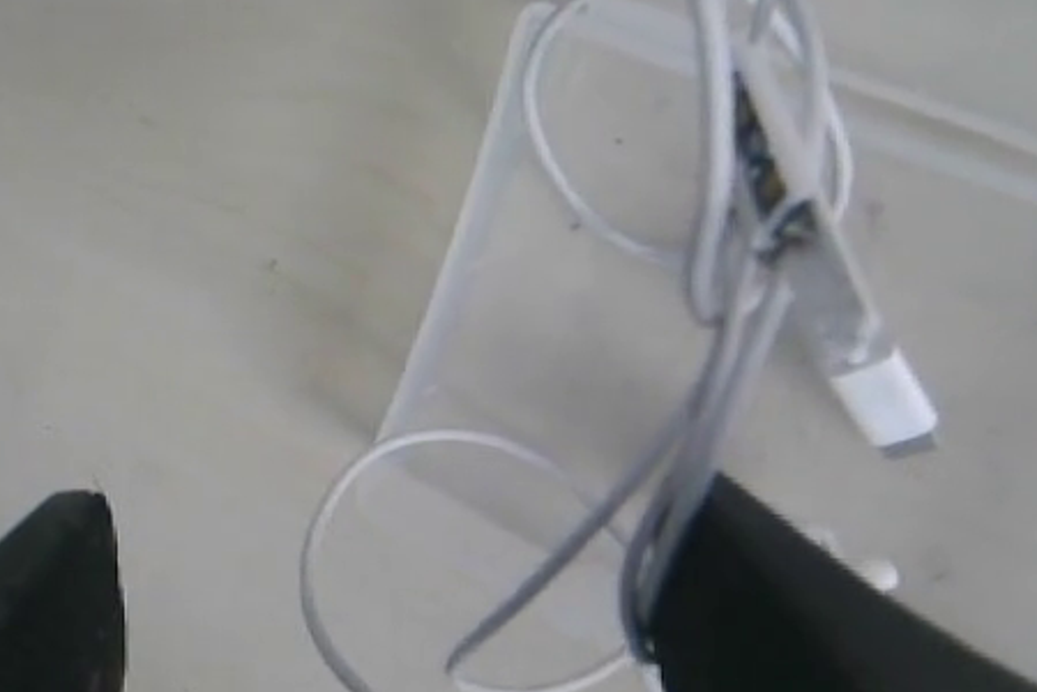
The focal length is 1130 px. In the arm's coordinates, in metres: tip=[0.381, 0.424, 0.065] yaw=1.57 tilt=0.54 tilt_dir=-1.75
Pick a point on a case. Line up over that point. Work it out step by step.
Case: at (531, 224)
Spot straight below the gripper: (620, 345)
Gap right in the picture: about -0.017 m
Gap up in the picture: about 0.018 m
Picture right, in the arm's axes = (cos(yaw), sin(yaw)) = (cos(1.57), sin(1.57)) = (0.001, 1.000)
Picture up, in the arm's axes = (-sin(yaw), cos(yaw)) = (-1.000, 0.001)
Move = gap right * picture right + gap up * picture up = -0.017 * (0.001, 1.000) + 0.018 * (-1.000, 0.001) = (-0.018, -0.017) m
Target = tip + move = (0.381, 0.424) + (-0.018, -0.017) = (0.363, 0.407) m
Length of the move = sqrt((-0.018)^2 + (-0.017)^2) = 0.025 m
Lined up before the move (within 0.02 m)? 0.025 >= 0.02, so no
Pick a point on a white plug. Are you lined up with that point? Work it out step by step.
White plug: at (881, 404)
Spot straight below the gripper: (620, 345)
Gap right in the picture: about 0.040 m
Gap up in the picture: about -0.002 m
Picture right, in the arm's axes = (cos(yaw), sin(yaw)) = (cos(1.57), sin(1.57)) = (0.001, 1.000)
Picture up, in the arm's axes = (-sin(yaw), cos(yaw)) = (-1.000, 0.001)
Move = gap right * picture right + gap up * picture up = 0.040 * (0.001, 1.000) + (-0.002) * (-1.000, 0.001) = (0.002, 0.040) m
Target = tip + move = (0.381, 0.424) + (0.002, 0.040) = (0.383, 0.464) m
Length of the move = sqrt(0.002^2 + 0.040^2) = 0.040 m
Lined up (within 0.02 m)? 0.040 >= 0.02, so no
